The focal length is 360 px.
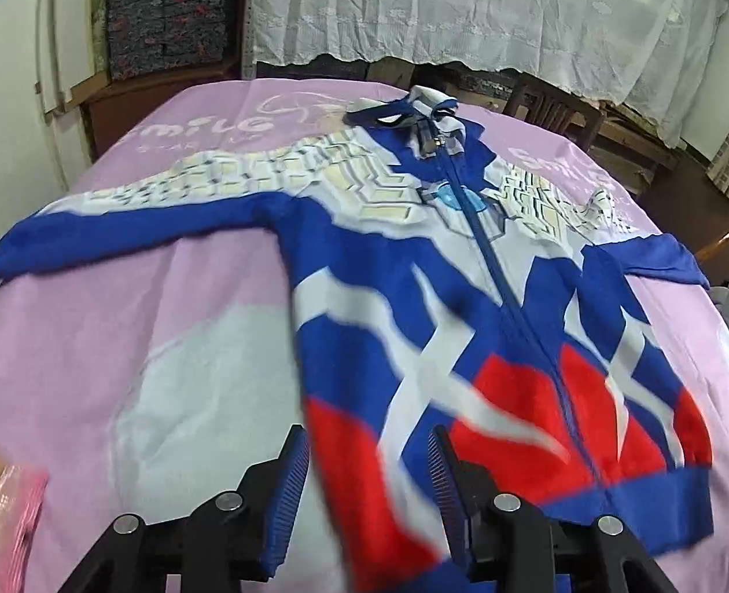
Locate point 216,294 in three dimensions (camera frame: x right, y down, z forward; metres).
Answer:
(-0.093, -0.003, 0.212)

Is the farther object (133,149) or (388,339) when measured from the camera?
(133,149)

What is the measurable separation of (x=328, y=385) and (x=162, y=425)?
88 mm

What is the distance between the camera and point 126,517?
0.06 m

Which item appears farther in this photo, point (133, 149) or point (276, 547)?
point (133, 149)

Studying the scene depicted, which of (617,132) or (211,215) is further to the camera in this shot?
(617,132)

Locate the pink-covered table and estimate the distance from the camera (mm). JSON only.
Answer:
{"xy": [96, 344], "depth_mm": 172}

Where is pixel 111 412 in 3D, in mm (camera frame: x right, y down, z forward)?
(-134, 55, 146)

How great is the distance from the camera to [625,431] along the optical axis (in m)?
0.17

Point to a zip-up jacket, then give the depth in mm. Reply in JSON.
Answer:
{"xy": [425, 275], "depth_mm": 241}

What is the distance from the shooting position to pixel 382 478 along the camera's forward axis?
0.14 metres

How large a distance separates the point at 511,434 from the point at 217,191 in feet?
0.95

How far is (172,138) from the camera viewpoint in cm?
37.8

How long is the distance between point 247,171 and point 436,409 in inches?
10.69

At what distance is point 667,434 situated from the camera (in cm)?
16.7

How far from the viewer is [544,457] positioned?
0.15m

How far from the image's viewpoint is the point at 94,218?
0.788 ft

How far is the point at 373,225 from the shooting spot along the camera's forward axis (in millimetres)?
269

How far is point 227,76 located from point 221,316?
3.792 ft

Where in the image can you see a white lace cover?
(483,3)
